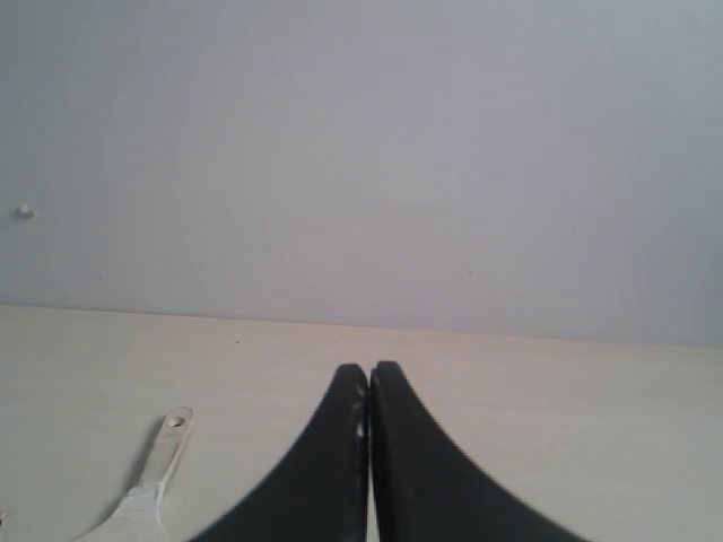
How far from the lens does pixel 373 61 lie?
0.593m

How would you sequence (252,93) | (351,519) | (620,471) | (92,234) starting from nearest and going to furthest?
(351,519)
(620,471)
(252,93)
(92,234)

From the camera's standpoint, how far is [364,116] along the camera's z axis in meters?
0.615

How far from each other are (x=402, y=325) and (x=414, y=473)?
2.070 ft

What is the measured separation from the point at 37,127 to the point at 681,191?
0.728 m

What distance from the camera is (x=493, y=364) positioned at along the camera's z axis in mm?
632

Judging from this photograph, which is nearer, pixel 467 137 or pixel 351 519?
pixel 351 519

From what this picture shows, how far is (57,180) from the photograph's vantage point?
65.4 cm

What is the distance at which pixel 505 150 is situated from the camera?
622mm

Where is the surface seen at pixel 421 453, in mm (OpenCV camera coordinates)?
(9, 30, 82)

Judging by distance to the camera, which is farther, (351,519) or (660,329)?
(660,329)

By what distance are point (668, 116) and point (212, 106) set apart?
1.614ft

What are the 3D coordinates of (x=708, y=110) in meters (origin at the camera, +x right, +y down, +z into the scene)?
(0.370, -0.149, 0.596)

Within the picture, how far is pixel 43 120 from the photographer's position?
632mm

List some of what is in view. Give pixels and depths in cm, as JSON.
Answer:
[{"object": "paint brush handle", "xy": [162, 448], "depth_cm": 46.5}]

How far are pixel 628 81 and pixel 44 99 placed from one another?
2.074 ft

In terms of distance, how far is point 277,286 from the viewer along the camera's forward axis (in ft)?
2.259

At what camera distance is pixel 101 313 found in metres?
0.695
